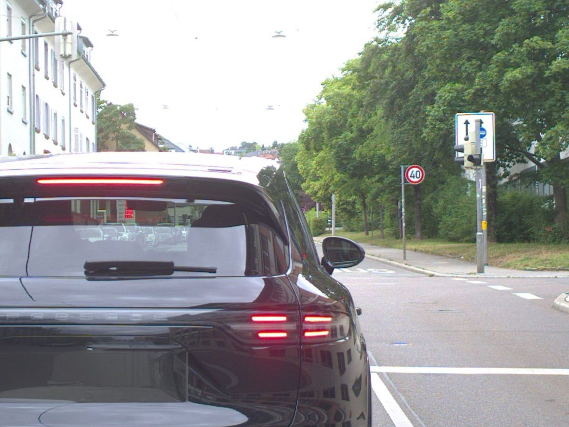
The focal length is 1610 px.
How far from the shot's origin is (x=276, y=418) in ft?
17.8

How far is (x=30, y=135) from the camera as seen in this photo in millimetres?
72240

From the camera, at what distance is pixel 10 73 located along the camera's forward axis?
6842cm

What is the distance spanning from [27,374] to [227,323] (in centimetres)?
69

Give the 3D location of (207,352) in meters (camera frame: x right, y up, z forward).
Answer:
(-0.26, -0.47, 5.45)

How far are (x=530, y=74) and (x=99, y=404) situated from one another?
36008mm

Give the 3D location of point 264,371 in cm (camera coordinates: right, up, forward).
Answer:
(-7, -52, 540)

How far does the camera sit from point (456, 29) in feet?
148

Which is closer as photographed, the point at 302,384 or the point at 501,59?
the point at 302,384

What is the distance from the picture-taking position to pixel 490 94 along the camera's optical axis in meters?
43.6

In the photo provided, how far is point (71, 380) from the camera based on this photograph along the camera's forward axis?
533 centimetres

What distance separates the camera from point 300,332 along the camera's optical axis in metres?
5.46

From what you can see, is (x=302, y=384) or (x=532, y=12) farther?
(x=532, y=12)

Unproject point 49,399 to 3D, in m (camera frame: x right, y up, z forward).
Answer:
(-0.77, -0.60, 5.27)

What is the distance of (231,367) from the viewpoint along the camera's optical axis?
17.4 ft

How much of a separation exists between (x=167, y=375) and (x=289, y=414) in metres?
0.43

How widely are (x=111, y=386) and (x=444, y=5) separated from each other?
47.4 metres

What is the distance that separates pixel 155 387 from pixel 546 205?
57240 millimetres

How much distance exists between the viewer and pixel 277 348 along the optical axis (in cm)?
542

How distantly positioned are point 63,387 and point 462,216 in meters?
66.9

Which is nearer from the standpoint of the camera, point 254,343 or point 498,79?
point 254,343
